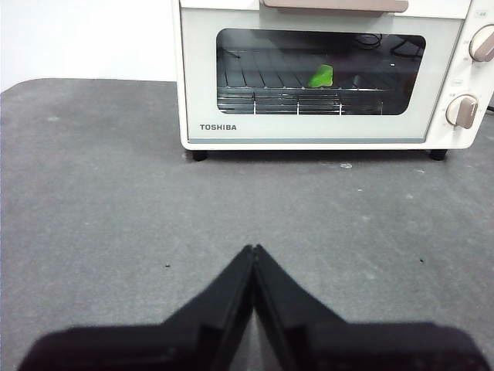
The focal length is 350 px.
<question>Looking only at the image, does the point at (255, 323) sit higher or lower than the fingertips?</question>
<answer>lower</answer>
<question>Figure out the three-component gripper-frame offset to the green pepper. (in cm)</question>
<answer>right by 7.5 cm, up by 4.9 cm, forward by 29.9 cm</answer>
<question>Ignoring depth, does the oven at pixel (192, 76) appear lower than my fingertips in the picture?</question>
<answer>no</answer>
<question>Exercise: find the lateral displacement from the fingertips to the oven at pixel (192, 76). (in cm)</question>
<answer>left by 6.4 cm</answer>
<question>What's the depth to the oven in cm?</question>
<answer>around 36.4 cm</answer>
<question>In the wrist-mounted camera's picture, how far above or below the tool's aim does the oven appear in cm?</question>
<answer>up by 4.9 cm</answer>
